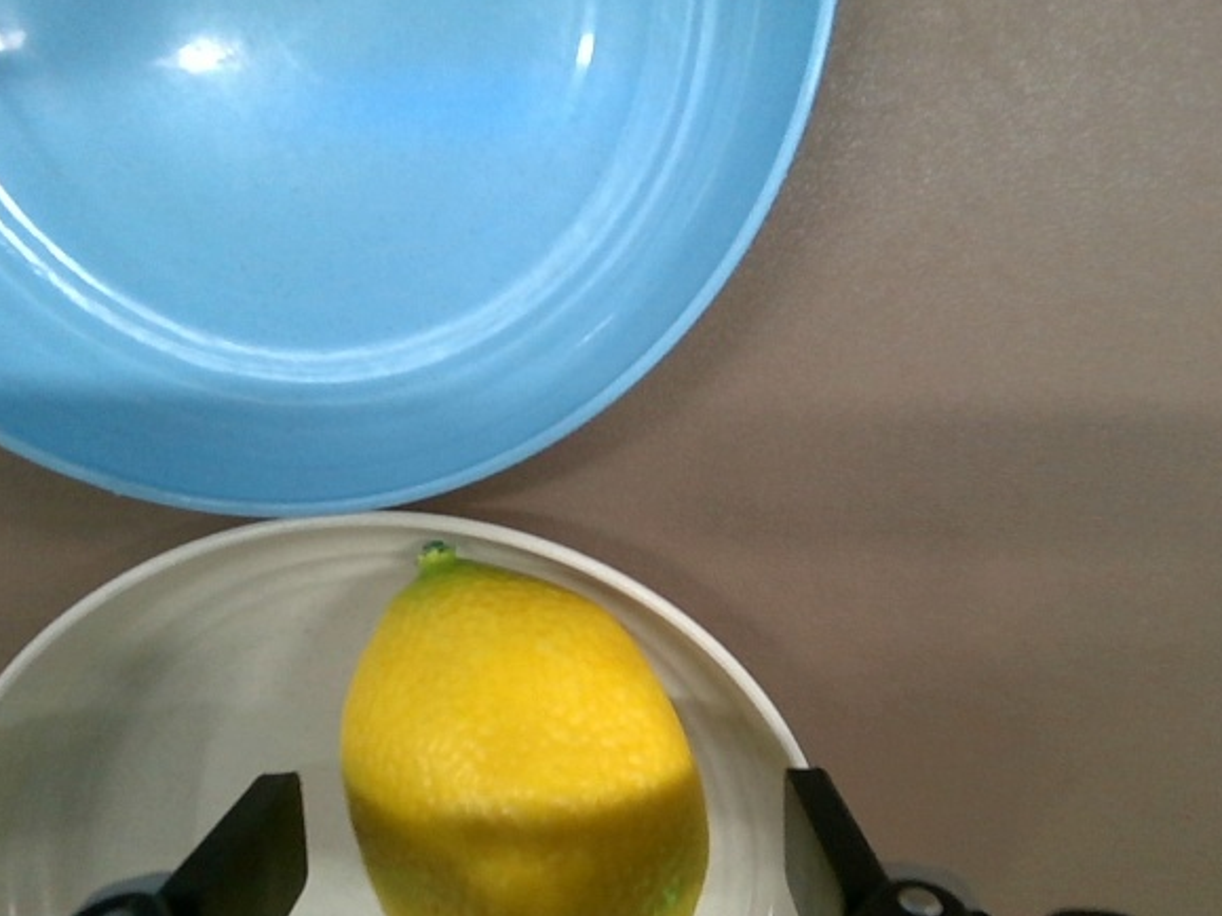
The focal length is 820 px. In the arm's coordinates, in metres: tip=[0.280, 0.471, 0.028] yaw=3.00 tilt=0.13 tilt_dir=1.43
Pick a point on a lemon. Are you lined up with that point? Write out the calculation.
Lemon: at (520, 769)
Where the gripper would land: (546, 781)
Gap right in the picture ≈ -0.003 m
Gap up in the picture ≈ 0.019 m
Picture right, in the arm's axes = (cos(yaw), sin(yaw)) = (cos(3.00), sin(3.00)) = (-0.990, 0.141)
Picture up, in the arm's axes = (-sin(yaw), cos(yaw)) = (-0.141, -0.990)
Move = gap right * picture right + gap up * picture up = -0.003 * (-0.990, 0.141) + 0.019 * (-0.141, -0.990) = (0.000, -0.019) m
Goal = tip + move = (0.280, 0.471) + (0.000, -0.019) = (0.280, 0.452) m
Distance to move = sqrt(0.000^2 + (-0.019)^2) = 0.019 m
Lined up (within 0.02 m)? 0.019 < 0.02, so yes
